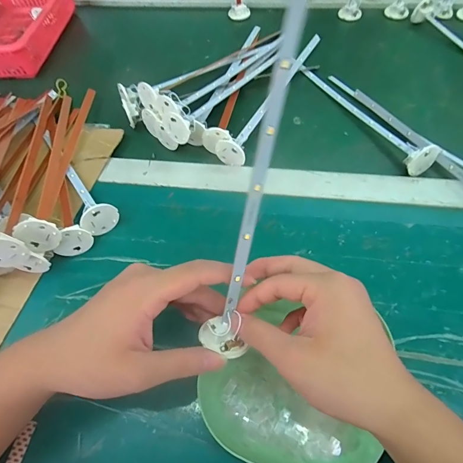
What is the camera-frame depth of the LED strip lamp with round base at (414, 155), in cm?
43.7
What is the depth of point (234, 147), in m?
0.452
